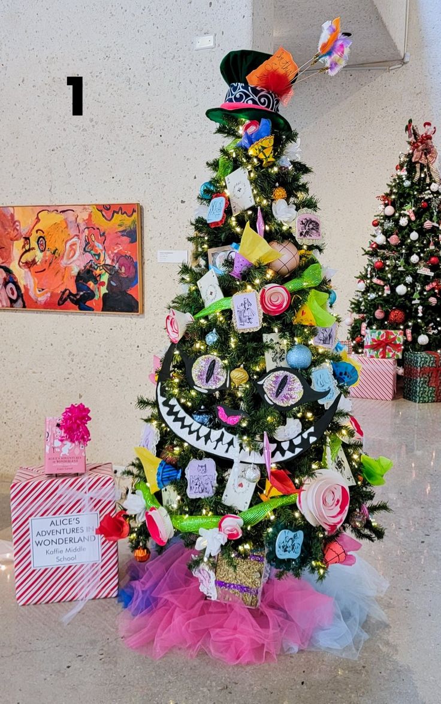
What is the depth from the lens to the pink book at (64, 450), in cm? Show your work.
Opposite edges: (56, 418), (56, 476)
Actual span across the line of sight ≈ 23.9 cm
Span in pixels = 476 - 418 = 58 px
Focal length ≈ 560 px
Distance from the camera = focal length × actual span / span in pixels = 560 × 23.9 / 58 = 230.8 cm
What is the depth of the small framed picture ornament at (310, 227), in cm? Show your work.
Opposite edges: (307, 210), (307, 245)
Actual span across the line of sight ≈ 12.9 cm
Span in pixels = 245 - 210 = 35 px
Distance from the camera = focal length × actual span / span in pixels = 560 × 12.9 / 35 = 206.4 cm
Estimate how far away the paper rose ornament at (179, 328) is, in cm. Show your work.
Opposite edges: (190, 314), (171, 342)
Actual span across the line of sight ≈ 13.1 cm
Span in pixels = √((190 - 171)² + (342 - 314)²) = 34 px
Distance from the camera = focal length × actual span / span in pixels = 560 × 13.1 / 34 = 215.8 cm
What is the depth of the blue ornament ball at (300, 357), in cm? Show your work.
Opposite edges: (285, 357), (312, 357)
Actual span across the line of sight ≈ 9.3 cm
Span in pixels = 312 - 285 = 27 px
Distance from the camera = focal length × actual span / span in pixels = 560 × 9.3 / 27 = 192.9 cm
